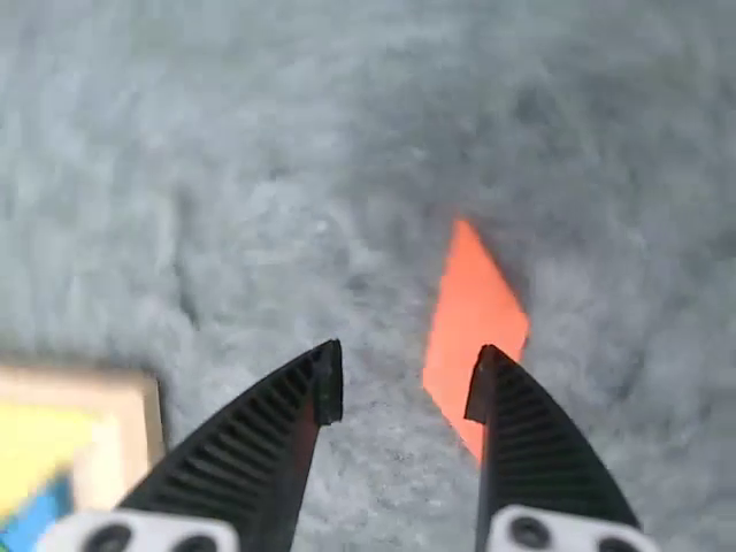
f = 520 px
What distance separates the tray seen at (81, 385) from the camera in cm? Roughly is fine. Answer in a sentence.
That's 16 cm.
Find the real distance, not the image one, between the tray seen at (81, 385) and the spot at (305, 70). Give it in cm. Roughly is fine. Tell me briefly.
Approximately 12 cm.
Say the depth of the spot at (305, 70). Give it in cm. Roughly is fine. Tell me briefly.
Roughly 14 cm.
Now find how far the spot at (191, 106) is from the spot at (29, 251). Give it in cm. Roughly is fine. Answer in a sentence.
The distance is about 7 cm.
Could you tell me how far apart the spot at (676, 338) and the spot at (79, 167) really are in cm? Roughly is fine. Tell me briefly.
Approximately 18 cm.
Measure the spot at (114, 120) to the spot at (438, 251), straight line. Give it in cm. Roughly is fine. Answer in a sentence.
My estimate is 10 cm.
